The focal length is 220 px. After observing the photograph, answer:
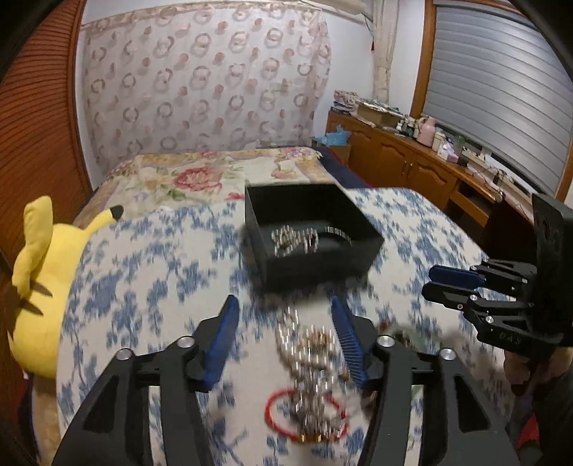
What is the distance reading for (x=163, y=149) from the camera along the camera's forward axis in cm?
164.1

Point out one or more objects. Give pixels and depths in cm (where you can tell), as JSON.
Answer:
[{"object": "red bangle", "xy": [282, 422]}, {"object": "wooden cabinet", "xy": [404, 157], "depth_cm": 132.5}, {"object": "floral blanket", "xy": [214, 176], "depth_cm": 102.4}, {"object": "black open box", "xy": [315, 261], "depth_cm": 20.2}, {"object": "yellow plush toy", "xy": [43, 286]}]

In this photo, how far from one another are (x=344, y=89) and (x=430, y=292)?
2434 mm

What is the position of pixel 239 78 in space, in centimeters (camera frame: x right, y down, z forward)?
(-40.6, -143.9, 149.4)

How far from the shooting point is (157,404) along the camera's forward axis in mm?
120

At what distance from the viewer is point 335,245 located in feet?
0.931

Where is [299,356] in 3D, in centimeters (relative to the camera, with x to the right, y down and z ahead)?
(1.1, 8.9, 15.9)

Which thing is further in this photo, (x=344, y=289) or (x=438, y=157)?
(x=438, y=157)

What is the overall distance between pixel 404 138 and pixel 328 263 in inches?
65.21

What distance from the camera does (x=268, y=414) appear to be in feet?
0.424

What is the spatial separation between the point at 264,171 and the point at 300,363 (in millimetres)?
1073

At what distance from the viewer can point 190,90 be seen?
1.402 meters

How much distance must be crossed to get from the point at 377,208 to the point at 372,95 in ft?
6.789

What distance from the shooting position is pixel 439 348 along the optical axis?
0.177 metres

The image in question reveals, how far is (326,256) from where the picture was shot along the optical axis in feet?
0.660

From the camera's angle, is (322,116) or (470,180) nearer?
(470,180)

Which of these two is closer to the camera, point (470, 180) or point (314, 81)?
point (470, 180)

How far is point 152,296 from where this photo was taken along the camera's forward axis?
196mm
